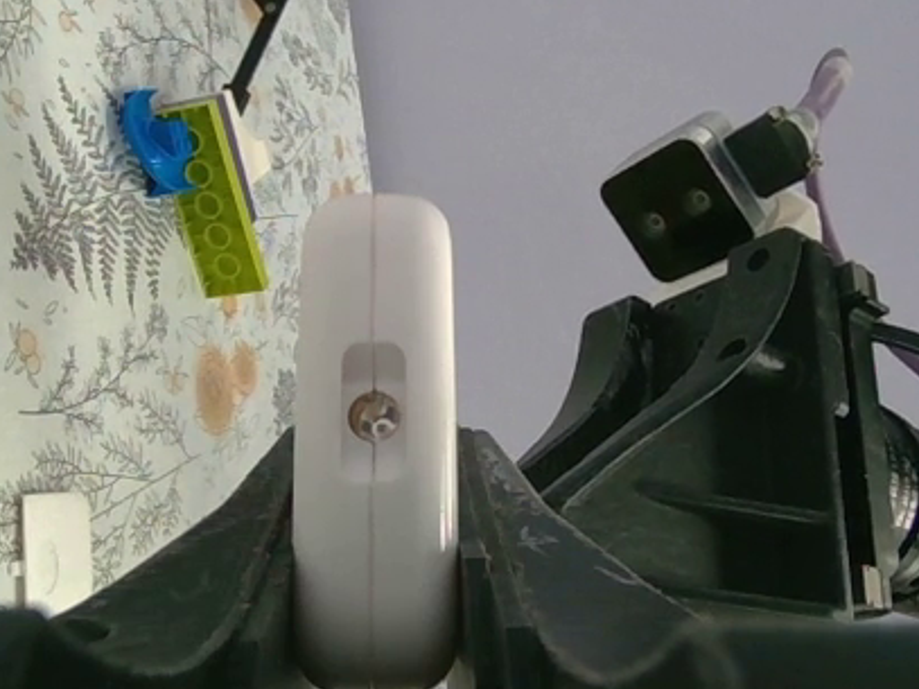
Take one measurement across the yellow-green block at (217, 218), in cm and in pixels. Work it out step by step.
Actual size ≈ 9.8 cm
Edge pixels: (192, 100), (234, 294)
Size in pixels = √((234 − 192)² + (294 − 100)²) = 198 px
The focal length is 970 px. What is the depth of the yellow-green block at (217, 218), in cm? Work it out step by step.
Distance = focal length × actual size / size in pixels = 970 × 9.8 / 198 = 48.0 cm
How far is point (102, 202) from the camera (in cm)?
40.4
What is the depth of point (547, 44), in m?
0.832
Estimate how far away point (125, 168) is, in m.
0.427
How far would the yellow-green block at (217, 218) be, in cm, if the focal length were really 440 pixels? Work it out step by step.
Distance = focal length × actual size / size in pixels = 440 × 9.8 / 198 = 21.8 cm
